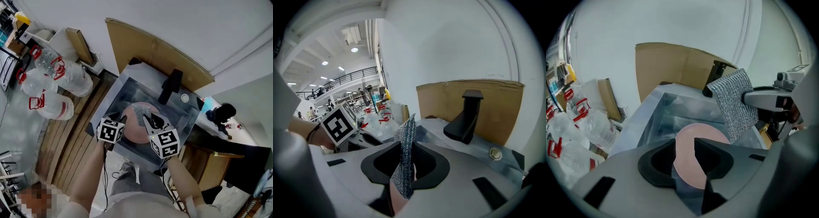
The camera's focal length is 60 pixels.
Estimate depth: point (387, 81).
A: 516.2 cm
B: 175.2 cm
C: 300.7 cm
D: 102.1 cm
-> B
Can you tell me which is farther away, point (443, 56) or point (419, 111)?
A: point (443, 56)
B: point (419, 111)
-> B
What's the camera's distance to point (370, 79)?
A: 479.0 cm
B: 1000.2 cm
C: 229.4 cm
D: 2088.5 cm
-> A
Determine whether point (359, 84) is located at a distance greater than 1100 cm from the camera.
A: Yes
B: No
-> B
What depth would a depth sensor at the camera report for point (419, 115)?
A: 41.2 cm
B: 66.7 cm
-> B
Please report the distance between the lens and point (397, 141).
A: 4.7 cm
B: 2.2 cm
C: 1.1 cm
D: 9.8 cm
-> D
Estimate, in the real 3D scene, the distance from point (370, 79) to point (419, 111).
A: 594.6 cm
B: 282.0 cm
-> A
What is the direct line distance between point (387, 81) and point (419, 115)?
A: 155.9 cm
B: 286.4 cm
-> A
